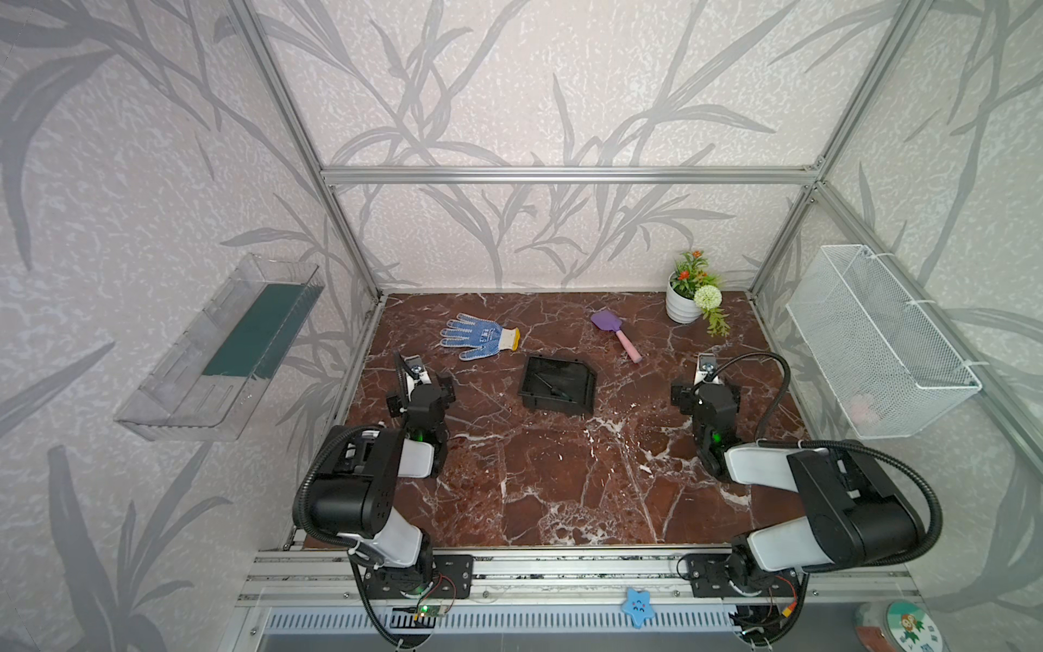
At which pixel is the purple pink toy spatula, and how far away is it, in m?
(603, 318), 1.169 m
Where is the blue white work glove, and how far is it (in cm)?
(482, 338), 111.7 cm
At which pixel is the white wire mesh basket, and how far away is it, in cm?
(895, 372), 63.6 cm
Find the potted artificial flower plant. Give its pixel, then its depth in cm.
(695, 293), 103.7 cm
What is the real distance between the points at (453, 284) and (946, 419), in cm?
117.5
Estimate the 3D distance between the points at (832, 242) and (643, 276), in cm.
48.3
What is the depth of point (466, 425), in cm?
95.7
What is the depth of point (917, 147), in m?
0.74
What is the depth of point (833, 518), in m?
0.45
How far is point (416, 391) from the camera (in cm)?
74.8
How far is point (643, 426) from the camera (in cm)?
95.4
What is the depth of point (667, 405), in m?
0.99
